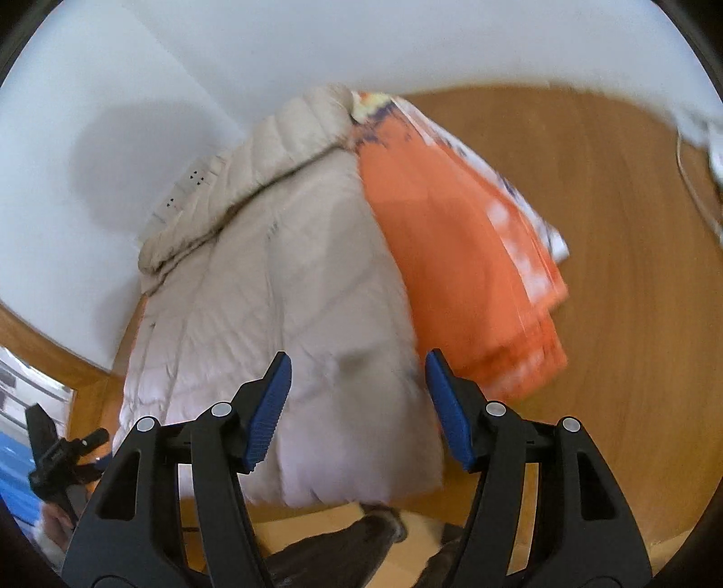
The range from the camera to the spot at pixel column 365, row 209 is 210 millimeters.
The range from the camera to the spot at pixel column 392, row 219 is 208 millimeters.
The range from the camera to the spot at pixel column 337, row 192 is 243 millimeters.
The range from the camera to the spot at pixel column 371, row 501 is 92 millimeters.
